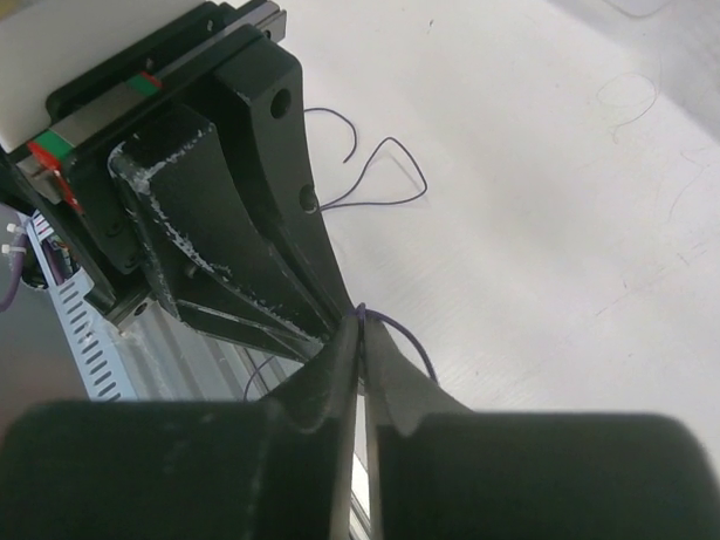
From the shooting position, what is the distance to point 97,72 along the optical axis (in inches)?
3.86

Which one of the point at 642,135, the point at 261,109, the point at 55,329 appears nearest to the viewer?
the point at 261,109

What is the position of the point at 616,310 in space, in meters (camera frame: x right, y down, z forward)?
(0.179, 0.029, 0.315)

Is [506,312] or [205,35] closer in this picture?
[205,35]

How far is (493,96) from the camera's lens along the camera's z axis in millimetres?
393

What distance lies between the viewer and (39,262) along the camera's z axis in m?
0.44

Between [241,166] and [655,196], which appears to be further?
[655,196]

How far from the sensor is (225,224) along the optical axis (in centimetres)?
11.5

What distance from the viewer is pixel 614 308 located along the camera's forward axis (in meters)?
0.32

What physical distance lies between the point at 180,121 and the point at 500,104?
347 mm

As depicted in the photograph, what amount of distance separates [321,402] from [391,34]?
1.441ft

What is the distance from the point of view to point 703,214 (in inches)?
12.77

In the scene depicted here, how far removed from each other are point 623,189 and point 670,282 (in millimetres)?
77

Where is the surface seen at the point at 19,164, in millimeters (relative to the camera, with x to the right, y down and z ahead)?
(-71, -22, 96)

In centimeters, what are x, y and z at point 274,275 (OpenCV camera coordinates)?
(-2.5, 0.2, 13.5)

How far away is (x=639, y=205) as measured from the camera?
33.6 centimetres

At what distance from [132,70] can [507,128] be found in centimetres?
33.5

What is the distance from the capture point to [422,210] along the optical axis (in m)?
0.37

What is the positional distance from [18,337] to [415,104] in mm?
415

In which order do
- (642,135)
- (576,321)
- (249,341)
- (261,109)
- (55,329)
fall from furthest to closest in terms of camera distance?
(55,329)
(642,135)
(576,321)
(249,341)
(261,109)

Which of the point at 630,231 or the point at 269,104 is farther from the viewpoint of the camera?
the point at 630,231

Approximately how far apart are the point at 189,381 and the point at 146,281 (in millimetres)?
231

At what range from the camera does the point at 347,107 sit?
421 mm
